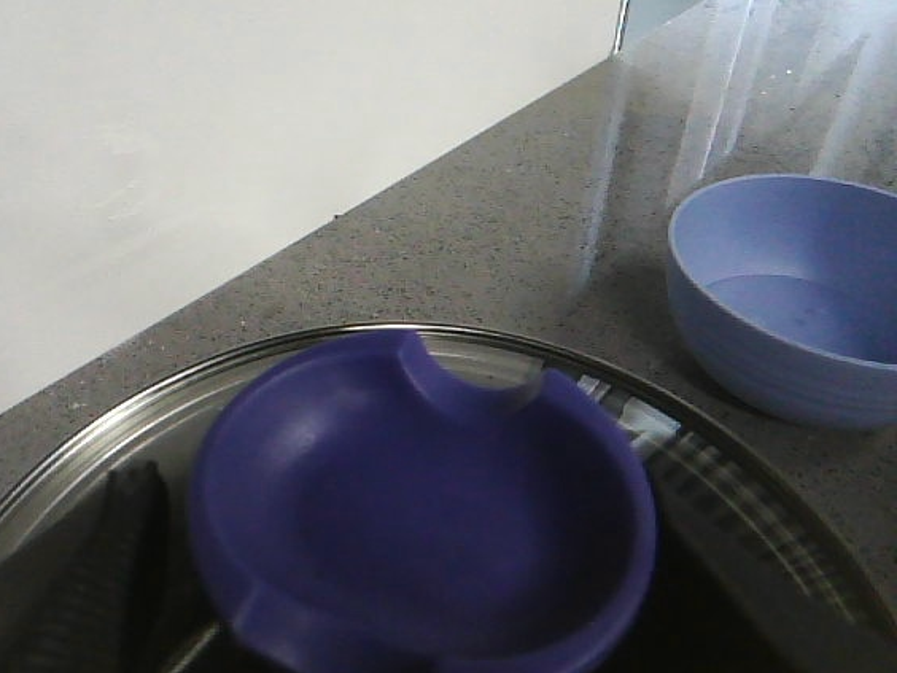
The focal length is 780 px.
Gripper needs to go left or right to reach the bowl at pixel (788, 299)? right
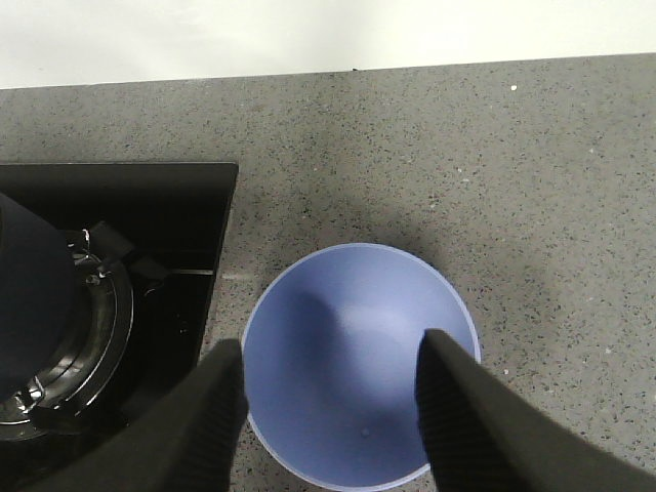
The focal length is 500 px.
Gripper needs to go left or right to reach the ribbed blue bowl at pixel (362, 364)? right
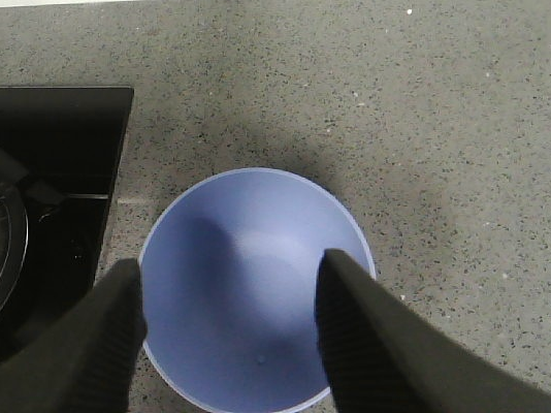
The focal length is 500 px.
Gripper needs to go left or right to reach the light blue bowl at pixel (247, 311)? right
